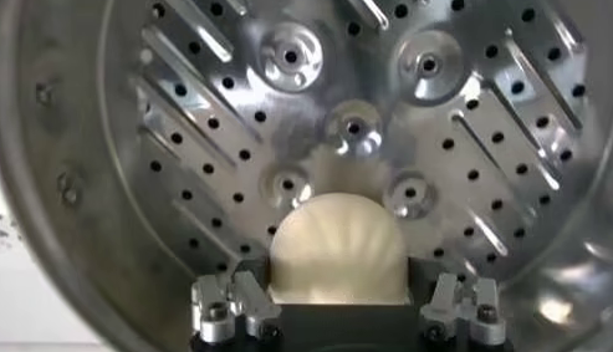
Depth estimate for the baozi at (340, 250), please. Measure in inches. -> 8.7 in
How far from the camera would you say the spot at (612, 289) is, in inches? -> 7.5 in
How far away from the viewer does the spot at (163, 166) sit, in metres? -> 0.243 m
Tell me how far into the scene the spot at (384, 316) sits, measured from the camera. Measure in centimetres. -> 15.8 cm
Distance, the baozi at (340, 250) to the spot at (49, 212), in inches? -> 5.6 in
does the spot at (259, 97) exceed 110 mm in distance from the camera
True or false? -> true
